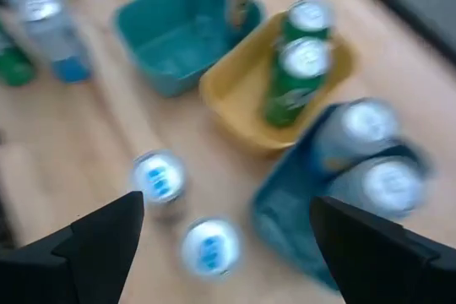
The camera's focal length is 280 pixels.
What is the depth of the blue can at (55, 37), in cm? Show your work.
Real size ≈ 5.1 cm
Edges: (39, 46), (74, 28)
Size in the image = √((74 - 39)² + (46 - 28)²) = 39 px
Distance from the camera = focal length · real size / size in the image = 280 · 5.1 / 39 = 36.6 cm
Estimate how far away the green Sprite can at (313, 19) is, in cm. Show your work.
Real size ≈ 6.0 cm
Edges: (282, 21), (333, 18)
Size in the image = √((333 - 282)² + (21 - 18)²) = 51 px
Distance from the camera = focal length · real size / size in the image = 280 · 6.0 / 51 = 32.9 cm
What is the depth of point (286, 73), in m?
0.313
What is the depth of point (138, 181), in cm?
23.7
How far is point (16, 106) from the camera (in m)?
0.417
